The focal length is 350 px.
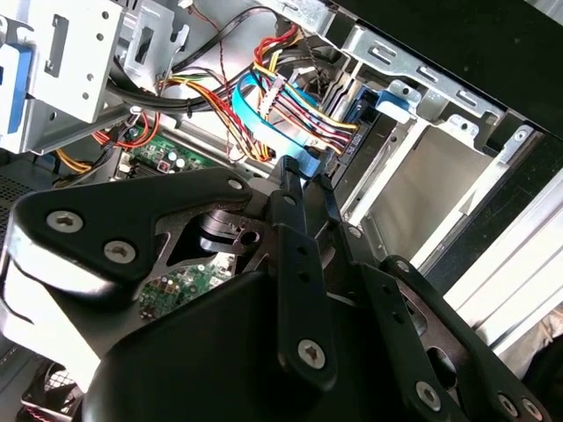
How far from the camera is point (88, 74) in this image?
0.561 ft

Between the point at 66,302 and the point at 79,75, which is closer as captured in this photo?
the point at 66,302

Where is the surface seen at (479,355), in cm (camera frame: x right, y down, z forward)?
(5.3, 3.9, 9.1)

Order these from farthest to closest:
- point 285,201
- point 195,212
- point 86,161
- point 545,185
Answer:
point 86,161 → point 545,185 → point 285,201 → point 195,212

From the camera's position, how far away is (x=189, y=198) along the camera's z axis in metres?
0.094

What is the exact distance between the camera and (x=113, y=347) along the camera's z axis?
60 millimetres

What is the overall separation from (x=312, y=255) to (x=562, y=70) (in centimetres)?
14.4

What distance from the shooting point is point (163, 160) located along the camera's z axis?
341mm

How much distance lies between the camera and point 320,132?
0.183 m

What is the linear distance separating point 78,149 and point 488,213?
1.196ft

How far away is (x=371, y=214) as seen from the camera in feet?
1.158

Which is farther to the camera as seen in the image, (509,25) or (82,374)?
(509,25)

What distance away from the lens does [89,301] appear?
0.067 m

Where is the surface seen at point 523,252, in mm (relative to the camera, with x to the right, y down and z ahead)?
(273, 49, 385)

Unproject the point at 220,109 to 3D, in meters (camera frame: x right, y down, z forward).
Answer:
(-0.044, -0.074, 0.257)

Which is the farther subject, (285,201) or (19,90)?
(19,90)

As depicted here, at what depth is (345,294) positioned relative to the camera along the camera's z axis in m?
0.101

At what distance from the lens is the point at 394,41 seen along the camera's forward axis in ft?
0.494

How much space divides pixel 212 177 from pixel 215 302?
45mm

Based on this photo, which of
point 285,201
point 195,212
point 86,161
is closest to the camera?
point 195,212

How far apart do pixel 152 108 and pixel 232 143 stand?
0.310ft

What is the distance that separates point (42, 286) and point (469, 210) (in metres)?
0.188
